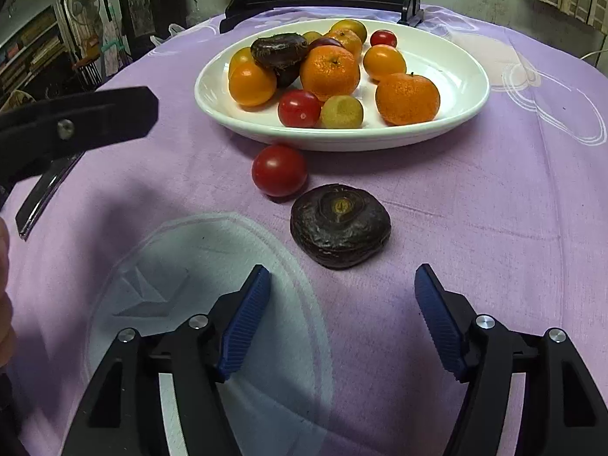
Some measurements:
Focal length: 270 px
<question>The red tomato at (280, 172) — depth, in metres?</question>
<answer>Measured from the camera, the red tomato at (280, 172) is 0.135 metres away.</answer>
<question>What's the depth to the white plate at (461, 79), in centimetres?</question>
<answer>The z-distance from the camera to the white plate at (461, 79) is 21.1 centimetres.</answer>
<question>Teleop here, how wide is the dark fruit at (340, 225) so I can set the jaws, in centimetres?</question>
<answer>The dark fruit at (340, 225) is roughly 4.2 centimetres across.</answer>
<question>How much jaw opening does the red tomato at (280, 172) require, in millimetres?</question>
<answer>Measured across, the red tomato at (280, 172) comes to 30 millimetres.</answer>
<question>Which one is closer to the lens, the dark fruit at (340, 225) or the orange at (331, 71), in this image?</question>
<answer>Comparing the dark fruit at (340, 225) and the orange at (331, 71), the smaller distance from the camera belongs to the dark fruit.</answer>
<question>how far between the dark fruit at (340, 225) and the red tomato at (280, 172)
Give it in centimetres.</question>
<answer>The distance of the dark fruit at (340, 225) from the red tomato at (280, 172) is about 4.4 centimetres.</answer>
